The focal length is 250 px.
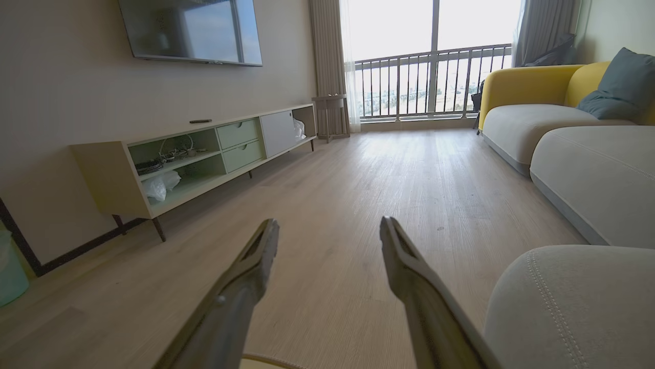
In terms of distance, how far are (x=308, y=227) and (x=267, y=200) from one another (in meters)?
0.49

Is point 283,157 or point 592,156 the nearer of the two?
point 592,156

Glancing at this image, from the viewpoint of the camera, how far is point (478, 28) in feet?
9.64

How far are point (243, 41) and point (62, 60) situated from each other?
130.2cm

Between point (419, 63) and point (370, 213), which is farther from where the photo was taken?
point (419, 63)

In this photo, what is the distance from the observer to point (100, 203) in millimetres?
1245

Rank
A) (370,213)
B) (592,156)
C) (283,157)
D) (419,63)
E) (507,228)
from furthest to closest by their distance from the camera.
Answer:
(419,63) > (283,157) > (370,213) > (507,228) > (592,156)

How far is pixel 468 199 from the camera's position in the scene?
4.439 ft

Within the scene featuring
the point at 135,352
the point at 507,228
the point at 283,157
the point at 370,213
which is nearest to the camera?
the point at 135,352

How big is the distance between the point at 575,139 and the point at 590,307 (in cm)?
110.6

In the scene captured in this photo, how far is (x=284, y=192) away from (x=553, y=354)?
1559 millimetres

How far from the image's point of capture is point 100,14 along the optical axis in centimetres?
120.2

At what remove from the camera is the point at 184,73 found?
168.3 cm

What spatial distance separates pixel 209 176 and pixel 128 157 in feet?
1.80

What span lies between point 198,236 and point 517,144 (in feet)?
6.27

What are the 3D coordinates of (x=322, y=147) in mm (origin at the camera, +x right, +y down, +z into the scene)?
(-49, -436, 2973)

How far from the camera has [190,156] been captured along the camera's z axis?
1.46 metres

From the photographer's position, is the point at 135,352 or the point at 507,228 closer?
the point at 135,352

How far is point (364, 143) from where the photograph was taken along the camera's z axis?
292.2 centimetres

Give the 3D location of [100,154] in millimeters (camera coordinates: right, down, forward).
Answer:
(-1009, -136, 1102)

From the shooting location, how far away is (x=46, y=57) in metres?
1.03

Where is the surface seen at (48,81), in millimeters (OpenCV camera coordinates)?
(-1217, -453, 1046)

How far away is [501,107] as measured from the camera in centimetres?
216.1
